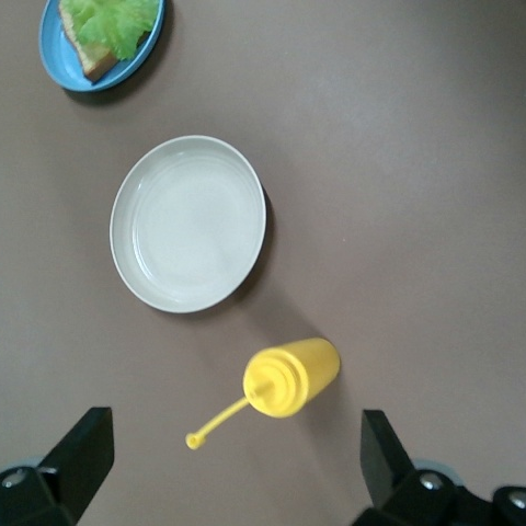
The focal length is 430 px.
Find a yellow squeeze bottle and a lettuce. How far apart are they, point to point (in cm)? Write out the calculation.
Yellow squeeze bottle: at (286, 375), depth ~ 28.6 cm
Lettuce: at (114, 24), depth ~ 52.0 cm
Difference in the image plane ~ 42.4 cm
Depth difference = 52.0 - 28.6 = 23.4 cm
Distance = sqrt(difference in the image plane**2 + depth difference**2) = sqrt(42.4**2 + 23.4**2) = 48.4 cm
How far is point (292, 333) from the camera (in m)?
0.44
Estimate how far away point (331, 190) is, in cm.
44.2
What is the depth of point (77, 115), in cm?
57.5
